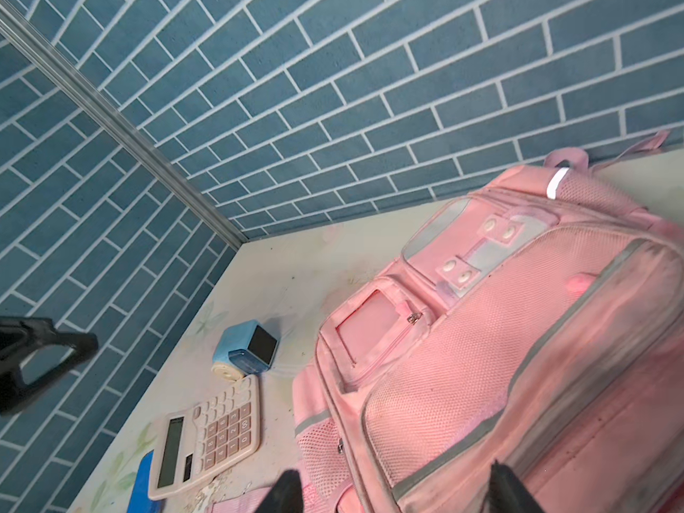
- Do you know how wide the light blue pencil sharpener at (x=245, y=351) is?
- 8.5 centimeters.
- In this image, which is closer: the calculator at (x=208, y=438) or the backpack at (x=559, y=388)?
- The backpack.
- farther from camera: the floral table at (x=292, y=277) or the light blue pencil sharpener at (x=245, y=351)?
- The floral table.
